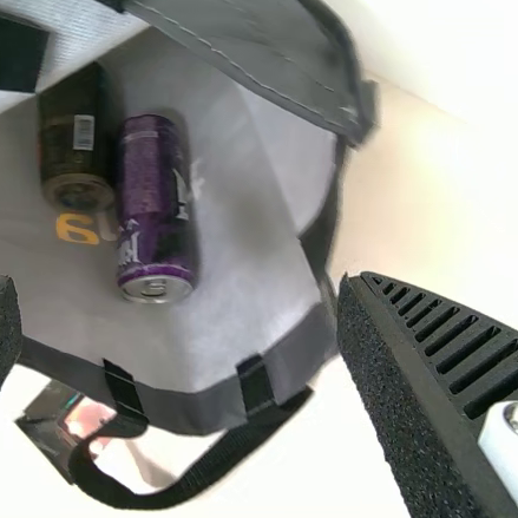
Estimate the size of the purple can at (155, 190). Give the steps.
True size ≈ 15.8 cm
Edges: (154, 114), (157, 302)
Size in pixels = √((157 - 154)² + (302 - 114)²) = 188 px
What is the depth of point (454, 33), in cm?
34.6
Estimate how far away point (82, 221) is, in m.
0.385
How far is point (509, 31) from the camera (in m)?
0.318
